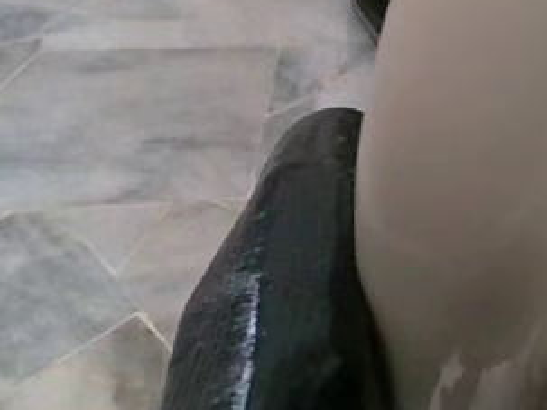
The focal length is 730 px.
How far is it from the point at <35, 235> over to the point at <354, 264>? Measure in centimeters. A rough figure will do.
From the point at <35, 235> to the point at <354, 264> it is 91 centimeters.
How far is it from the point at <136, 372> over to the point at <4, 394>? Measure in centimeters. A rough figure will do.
From the point at <136, 372> to the point at <4, 394> it is 13 centimeters.
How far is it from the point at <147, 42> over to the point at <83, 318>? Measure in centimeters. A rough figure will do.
From the point at <147, 42> to the point at <83, 318> it is 46 centimeters.
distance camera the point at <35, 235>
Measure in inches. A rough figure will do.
Relative to the camera, the point at <35, 235> sits at a depth of 36 inches.
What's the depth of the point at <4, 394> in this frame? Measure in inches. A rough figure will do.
The distance from the camera to the point at <4, 394> is 32 inches.
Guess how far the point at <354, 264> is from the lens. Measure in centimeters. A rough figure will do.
The camera sees the point at <354, 264> at a depth of 6 centimeters.
